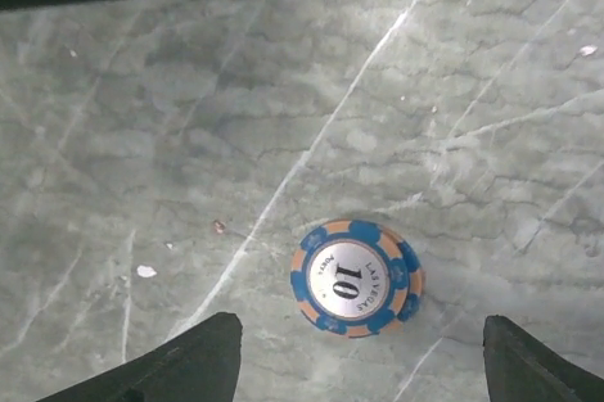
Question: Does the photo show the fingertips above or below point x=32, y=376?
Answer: Above.

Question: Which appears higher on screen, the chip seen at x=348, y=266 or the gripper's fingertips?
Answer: The chip seen at x=348, y=266.

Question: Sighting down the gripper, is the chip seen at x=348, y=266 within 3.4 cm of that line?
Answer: Yes.

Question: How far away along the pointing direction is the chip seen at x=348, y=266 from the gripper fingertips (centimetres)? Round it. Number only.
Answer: 3

